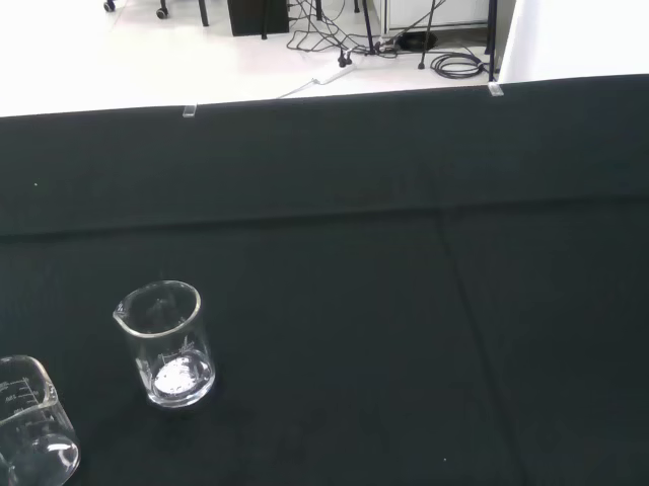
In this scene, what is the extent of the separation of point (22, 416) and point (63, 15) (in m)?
3.51

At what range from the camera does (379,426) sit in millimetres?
531

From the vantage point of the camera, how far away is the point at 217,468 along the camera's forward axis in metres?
0.51

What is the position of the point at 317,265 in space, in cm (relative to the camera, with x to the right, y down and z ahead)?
(-1.1, 2.5, 69.6)

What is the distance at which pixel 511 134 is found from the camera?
89.8cm

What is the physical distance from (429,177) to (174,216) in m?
0.33

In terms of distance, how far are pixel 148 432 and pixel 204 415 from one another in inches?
1.90

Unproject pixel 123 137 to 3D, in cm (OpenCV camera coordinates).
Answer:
(-30.9, -16.2, 94.3)

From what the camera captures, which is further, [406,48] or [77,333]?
[406,48]

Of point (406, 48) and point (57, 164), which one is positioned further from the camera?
point (406, 48)

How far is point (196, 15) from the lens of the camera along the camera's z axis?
3.39 metres

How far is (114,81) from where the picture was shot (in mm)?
2792

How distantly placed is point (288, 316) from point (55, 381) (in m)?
0.23

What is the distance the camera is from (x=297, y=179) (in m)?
0.83

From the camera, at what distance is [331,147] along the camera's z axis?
89.5 cm

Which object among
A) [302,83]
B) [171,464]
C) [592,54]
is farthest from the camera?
[302,83]

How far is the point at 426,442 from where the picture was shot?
0.52 meters

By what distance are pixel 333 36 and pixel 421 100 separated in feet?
7.45

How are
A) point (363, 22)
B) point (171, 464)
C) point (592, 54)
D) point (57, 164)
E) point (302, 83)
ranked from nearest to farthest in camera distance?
point (171, 464)
point (57, 164)
point (592, 54)
point (302, 83)
point (363, 22)

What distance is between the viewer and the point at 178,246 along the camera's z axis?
2.403ft

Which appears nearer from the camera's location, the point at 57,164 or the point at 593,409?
the point at 593,409

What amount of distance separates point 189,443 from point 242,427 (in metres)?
0.05

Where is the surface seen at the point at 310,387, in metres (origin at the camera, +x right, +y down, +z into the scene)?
(-0.015, 0.131, 0.566)
